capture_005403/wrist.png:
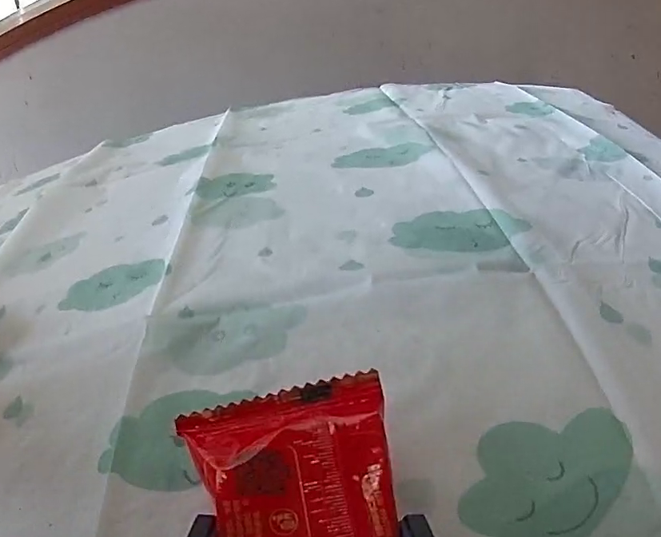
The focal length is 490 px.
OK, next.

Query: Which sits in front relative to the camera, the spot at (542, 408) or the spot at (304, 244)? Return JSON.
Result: {"answer": "spot at (542, 408)"}
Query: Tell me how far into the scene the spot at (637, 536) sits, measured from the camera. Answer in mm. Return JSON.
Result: {"answer_mm": 102}
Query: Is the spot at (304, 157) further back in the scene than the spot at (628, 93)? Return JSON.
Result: {"answer": false}
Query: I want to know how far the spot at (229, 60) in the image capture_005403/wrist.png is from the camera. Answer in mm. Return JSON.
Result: {"answer_mm": 1102}
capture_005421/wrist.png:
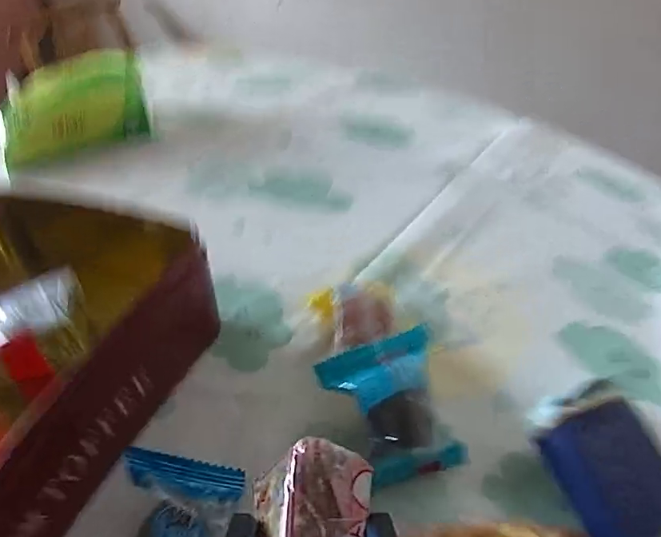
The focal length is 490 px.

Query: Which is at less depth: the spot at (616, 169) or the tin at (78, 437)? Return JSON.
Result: {"answer": "tin at (78, 437)"}
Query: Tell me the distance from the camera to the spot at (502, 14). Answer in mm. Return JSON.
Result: {"answer_mm": 947}
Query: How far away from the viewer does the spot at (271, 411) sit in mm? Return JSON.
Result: {"answer_mm": 183}
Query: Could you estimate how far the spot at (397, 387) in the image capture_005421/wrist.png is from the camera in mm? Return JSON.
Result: {"answer_mm": 159}
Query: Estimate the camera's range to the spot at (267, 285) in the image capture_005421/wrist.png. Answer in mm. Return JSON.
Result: {"answer_mm": 239}
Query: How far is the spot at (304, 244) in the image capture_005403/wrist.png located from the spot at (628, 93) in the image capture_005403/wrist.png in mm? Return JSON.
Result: {"answer_mm": 1324}
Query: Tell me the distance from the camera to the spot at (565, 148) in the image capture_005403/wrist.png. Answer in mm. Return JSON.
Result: {"answer_mm": 340}
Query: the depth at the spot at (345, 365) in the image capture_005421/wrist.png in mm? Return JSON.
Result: {"answer_mm": 169}
